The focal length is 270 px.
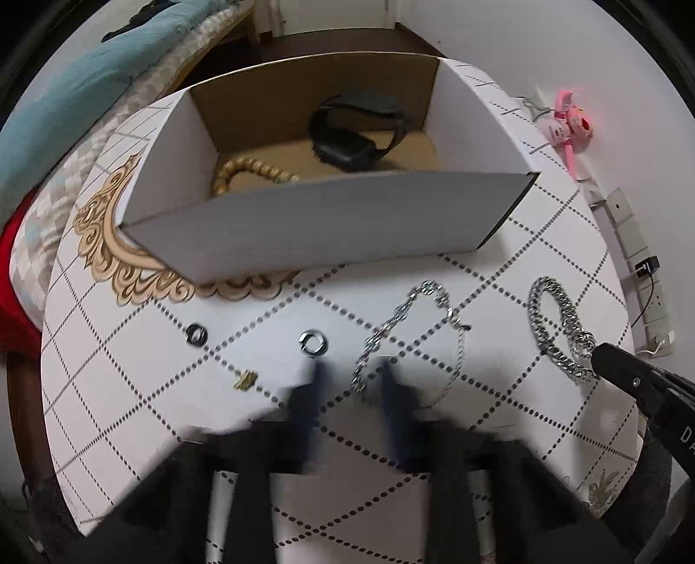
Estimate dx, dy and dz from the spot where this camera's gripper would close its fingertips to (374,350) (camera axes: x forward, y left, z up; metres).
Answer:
(0.002, -0.013, 0.007)

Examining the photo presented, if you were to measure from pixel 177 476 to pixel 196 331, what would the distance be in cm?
9.6

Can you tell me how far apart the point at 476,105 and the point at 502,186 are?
6.0 cm

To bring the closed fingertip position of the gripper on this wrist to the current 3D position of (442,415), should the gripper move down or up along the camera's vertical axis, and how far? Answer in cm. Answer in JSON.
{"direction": "down", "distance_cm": 2.7}

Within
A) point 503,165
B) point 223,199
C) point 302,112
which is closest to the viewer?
point 223,199

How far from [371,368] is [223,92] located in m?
0.197

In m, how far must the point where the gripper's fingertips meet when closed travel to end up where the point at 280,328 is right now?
0.040

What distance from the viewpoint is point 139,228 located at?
0.264 feet

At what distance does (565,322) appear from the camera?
13.4 centimetres

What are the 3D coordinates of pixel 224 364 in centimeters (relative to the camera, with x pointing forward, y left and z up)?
(13.0, 6.7, -3.8)

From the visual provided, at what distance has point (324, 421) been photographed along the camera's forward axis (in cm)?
12.1

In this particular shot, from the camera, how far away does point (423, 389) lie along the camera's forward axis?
126 mm

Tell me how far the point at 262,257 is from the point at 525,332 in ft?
0.506

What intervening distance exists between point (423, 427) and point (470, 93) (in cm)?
16.5

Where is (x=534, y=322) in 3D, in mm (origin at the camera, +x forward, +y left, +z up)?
(135, -114, -17)

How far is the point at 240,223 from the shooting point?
0.095 m

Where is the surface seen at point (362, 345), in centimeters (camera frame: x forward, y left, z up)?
(13.3, -0.6, -2.6)

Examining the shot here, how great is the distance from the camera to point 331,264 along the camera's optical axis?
14.5cm

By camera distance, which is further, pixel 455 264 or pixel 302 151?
pixel 302 151

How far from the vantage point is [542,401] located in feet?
0.392

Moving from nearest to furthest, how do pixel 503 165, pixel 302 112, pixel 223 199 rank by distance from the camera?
pixel 223 199, pixel 503 165, pixel 302 112

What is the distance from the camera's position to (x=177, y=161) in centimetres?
11.7

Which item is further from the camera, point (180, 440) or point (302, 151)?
point (302, 151)

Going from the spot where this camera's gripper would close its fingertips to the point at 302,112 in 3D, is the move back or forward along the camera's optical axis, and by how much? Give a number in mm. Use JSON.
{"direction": "forward", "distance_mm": 25}

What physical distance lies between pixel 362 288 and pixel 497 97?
29.6 centimetres

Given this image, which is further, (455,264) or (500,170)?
(455,264)

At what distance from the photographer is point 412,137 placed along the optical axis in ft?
0.582
